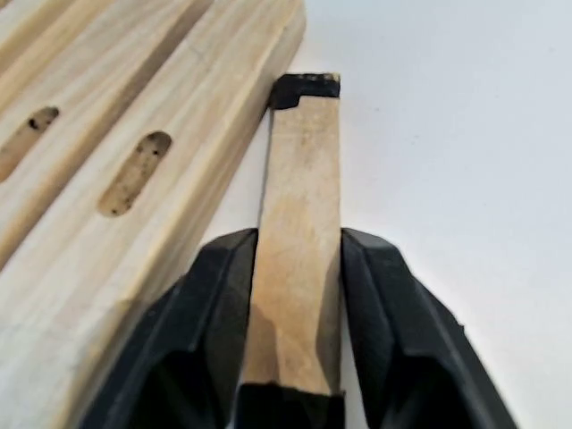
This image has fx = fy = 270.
How distant is the short wooden crossbar at x=304, y=151 from the point at x=102, y=347 (cm)?
about 8.8 cm

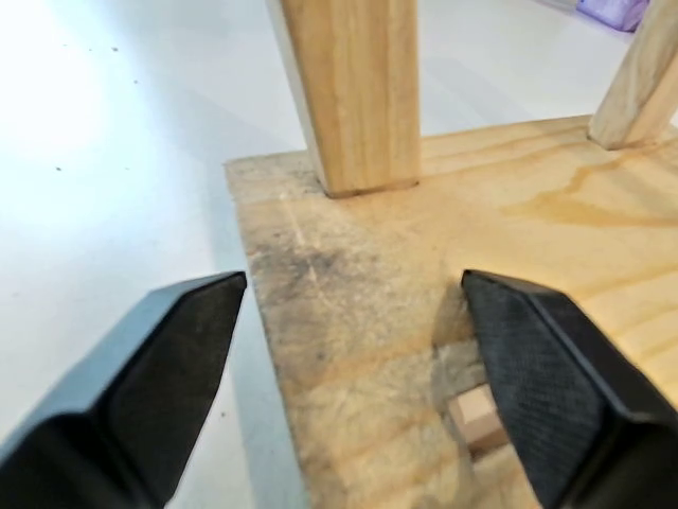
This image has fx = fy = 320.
How distant is the board at x=424, y=243 from the point at x=617, y=167 (cm)?
about 11.5 cm

